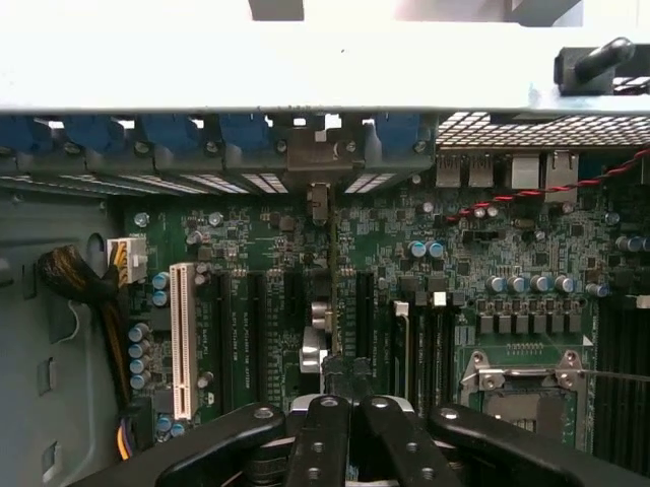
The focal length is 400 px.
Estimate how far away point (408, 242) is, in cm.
22.9
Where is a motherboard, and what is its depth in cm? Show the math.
Location: (465, 306)
Endpoints: (130, 294), (598, 304)
Apparent size = sqrt((598 - 130)^2 + (304 - 294)^2) = 468 px
Actual size ≈ 27.3 cm
Depth = focal length * actual size / apparent size = 400 * 27.3 / 468 = 23.3 cm
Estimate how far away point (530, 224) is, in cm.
22.5
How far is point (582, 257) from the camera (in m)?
0.231
